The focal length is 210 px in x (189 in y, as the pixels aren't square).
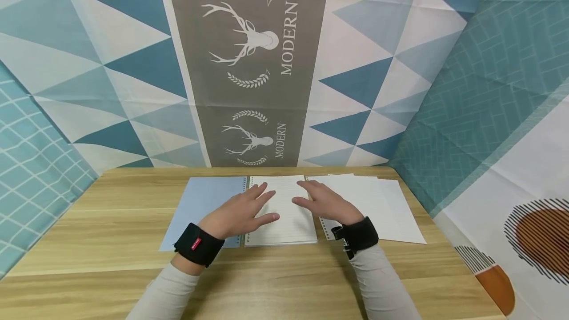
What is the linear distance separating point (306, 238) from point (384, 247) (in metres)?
0.198

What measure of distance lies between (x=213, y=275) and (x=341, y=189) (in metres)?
0.444

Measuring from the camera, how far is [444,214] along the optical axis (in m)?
0.563

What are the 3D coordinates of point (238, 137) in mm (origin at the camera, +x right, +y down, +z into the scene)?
(-155, -74, 631)

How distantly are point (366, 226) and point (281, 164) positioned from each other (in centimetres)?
40.1

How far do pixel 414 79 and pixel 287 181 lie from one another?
0.482 metres

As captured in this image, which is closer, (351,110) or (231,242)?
(231,242)

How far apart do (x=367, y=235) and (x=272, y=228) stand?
243mm

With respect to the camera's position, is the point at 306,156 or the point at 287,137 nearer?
the point at 287,137

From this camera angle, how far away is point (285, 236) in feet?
1.694

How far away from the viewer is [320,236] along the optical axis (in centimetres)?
53.2

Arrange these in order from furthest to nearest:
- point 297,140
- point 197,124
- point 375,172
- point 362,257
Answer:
point 375,172 > point 297,140 > point 197,124 > point 362,257

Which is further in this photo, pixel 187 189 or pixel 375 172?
pixel 375 172

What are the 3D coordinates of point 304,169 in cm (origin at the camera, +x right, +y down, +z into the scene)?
(5.4, 3.8, 73.8)

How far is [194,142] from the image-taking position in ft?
2.066

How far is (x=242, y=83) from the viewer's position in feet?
1.685

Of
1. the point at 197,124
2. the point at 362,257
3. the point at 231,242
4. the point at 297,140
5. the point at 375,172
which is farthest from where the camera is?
the point at 375,172

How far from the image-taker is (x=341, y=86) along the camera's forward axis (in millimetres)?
533

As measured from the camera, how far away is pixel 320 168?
74.5cm

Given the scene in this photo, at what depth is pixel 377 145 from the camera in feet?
2.300

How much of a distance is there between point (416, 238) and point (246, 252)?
43.3cm

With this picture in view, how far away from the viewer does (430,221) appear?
592 millimetres

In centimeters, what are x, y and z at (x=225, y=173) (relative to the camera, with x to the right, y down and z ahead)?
(-21.5, 5.3, 69.6)
